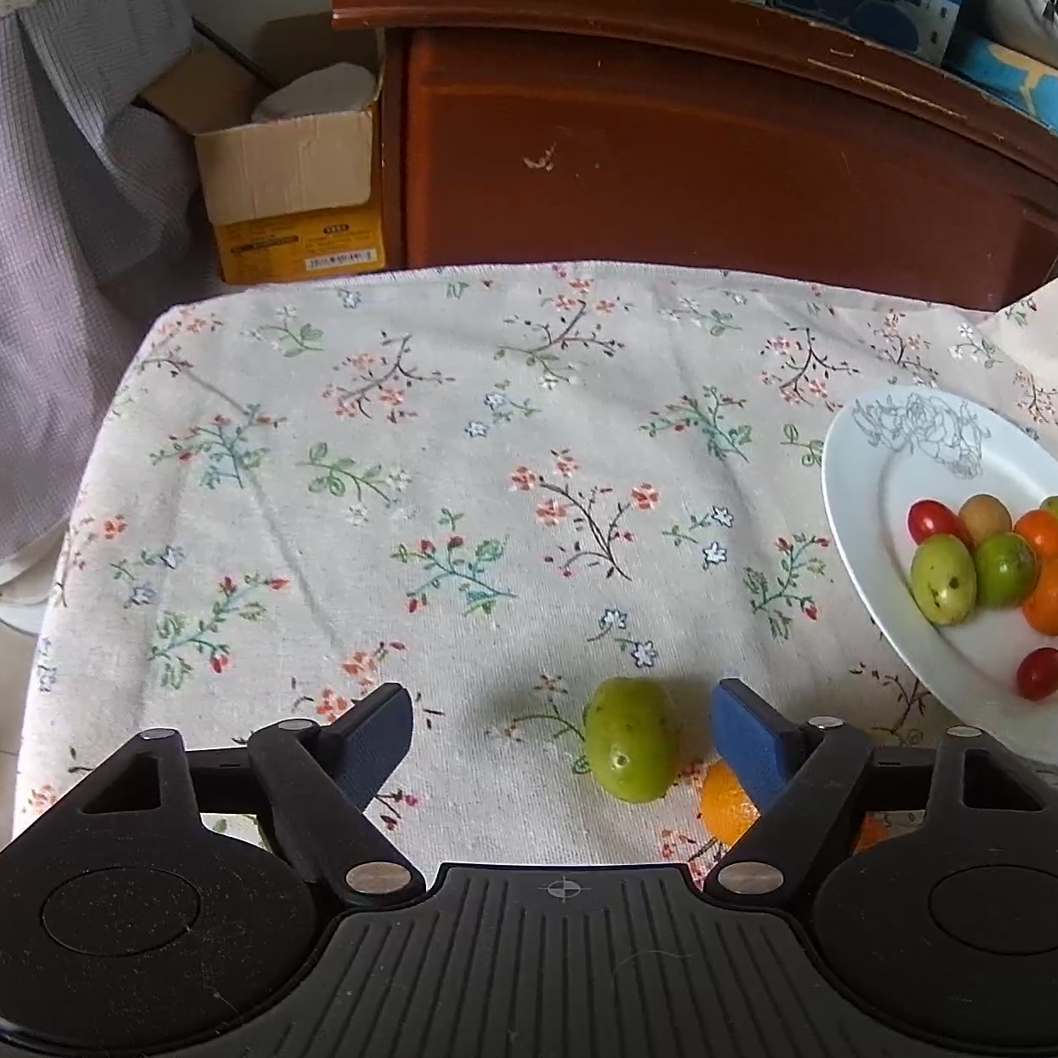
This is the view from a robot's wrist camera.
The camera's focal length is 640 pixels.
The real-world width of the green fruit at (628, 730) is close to 2.5 centimetres.
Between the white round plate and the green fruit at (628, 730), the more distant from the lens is the white round plate.
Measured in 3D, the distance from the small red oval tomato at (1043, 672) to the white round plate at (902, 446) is 12.5 centimetres.
